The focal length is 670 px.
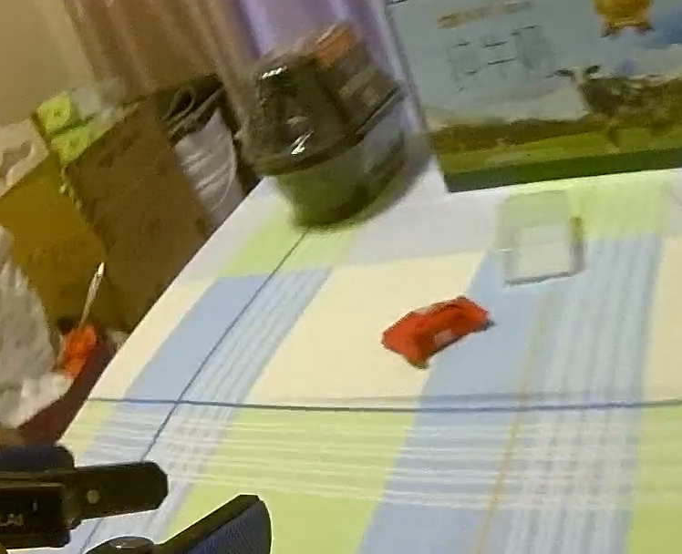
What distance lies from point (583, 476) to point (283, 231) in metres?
0.466

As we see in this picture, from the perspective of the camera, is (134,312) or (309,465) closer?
(309,465)

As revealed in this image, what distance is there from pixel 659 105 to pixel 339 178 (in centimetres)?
30.7

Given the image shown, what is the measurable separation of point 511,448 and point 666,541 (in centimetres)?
11.1

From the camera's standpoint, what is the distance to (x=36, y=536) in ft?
0.680

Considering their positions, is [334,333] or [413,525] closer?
[413,525]

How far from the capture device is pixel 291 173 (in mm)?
657

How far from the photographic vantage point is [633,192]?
0.543 m

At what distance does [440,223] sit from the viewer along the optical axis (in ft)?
2.025

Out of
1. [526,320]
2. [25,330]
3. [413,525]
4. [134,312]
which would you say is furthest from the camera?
[134,312]

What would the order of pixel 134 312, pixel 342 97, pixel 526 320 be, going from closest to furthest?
pixel 526 320 → pixel 342 97 → pixel 134 312

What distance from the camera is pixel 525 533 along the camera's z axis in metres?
0.320

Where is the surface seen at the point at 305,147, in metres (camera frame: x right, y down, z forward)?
(-0.035, -0.121, 0.637)

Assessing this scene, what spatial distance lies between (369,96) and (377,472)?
1.355 ft

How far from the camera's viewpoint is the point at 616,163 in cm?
57.1

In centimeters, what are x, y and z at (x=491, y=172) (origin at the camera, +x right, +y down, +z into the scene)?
(13.9, -9.9, 62.9)

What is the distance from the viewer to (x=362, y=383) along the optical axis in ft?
1.560

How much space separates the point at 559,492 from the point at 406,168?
0.479 meters

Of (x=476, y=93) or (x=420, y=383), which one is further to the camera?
(x=476, y=93)

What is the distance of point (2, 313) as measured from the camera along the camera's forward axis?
3.928 ft

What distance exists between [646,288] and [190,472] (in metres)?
0.346

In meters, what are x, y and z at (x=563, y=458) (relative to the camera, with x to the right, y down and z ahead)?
(0.120, 0.100, 0.351)

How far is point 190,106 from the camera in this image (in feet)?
5.402
